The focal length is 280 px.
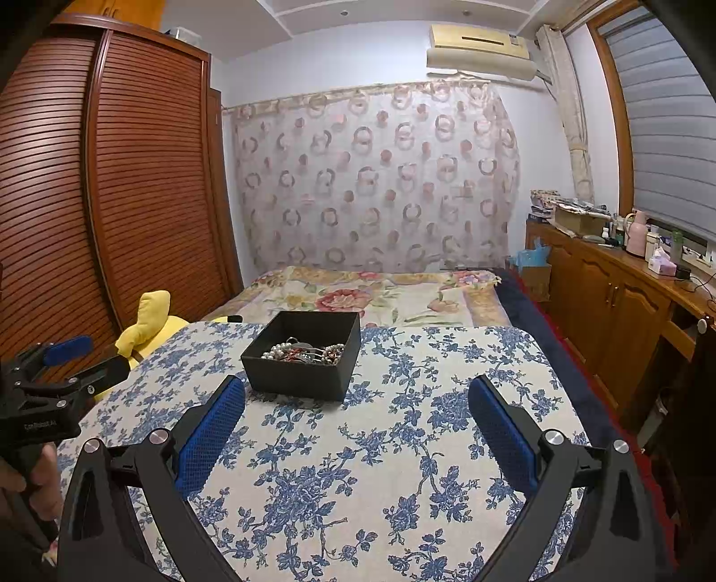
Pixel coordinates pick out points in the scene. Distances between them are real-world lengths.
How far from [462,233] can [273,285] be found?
1.481 meters

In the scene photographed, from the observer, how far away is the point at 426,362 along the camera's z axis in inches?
14.53

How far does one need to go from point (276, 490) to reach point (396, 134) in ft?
7.150

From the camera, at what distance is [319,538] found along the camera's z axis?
0.527ft

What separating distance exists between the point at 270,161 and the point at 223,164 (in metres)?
0.419

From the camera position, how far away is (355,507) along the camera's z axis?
0.188 metres

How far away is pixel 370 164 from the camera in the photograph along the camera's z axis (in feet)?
6.309

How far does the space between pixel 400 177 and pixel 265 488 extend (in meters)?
2.100

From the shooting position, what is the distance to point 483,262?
6.788 feet

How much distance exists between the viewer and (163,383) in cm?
34.7

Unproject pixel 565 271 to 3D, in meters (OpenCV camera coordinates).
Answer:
(1.315, -0.192, 1.366)

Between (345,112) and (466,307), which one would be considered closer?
(466,307)

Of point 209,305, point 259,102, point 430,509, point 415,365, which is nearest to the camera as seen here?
point 430,509

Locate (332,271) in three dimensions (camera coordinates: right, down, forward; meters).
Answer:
(-0.138, -0.173, 1.581)

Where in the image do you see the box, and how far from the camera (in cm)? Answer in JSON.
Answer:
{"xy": [300, 376], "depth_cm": 30.7}

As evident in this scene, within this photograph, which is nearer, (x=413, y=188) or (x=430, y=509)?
(x=430, y=509)

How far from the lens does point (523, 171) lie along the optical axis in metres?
1.737

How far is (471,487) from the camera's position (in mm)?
189
